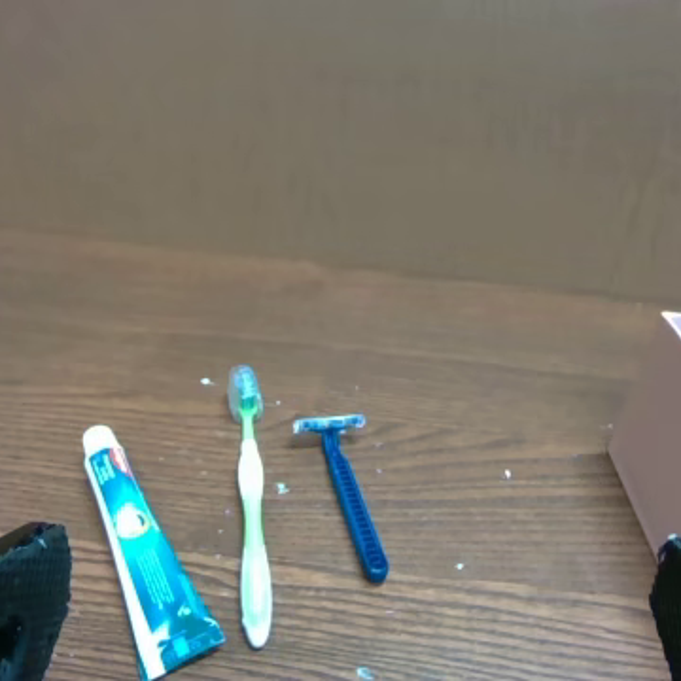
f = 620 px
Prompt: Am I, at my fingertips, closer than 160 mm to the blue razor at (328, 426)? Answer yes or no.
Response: No

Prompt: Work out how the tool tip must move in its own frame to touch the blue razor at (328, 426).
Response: 17 mm left, 137 mm down, 241 mm forward

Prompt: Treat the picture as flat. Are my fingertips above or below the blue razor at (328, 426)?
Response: Below

